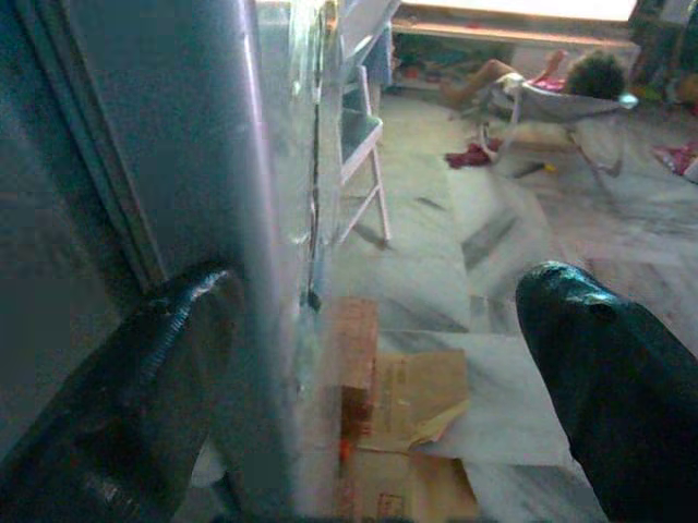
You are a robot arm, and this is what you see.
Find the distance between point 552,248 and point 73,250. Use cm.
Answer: The straight-line distance between point 552,248 and point 73,250 is 141.5 cm.
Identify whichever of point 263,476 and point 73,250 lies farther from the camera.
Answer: Out of point 263,476 and point 73,250, the one further from the camera is point 263,476.
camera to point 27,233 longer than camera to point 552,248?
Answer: No
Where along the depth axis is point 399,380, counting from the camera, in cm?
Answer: The estimated depth of point 399,380 from the camera is 95.5 cm.
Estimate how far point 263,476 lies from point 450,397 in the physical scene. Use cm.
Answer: The distance from point 450,397 to point 263,476 is 80.4 cm.
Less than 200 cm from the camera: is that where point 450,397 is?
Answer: Yes
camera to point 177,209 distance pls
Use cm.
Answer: The camera is separated from point 177,209 by 8.9 cm.
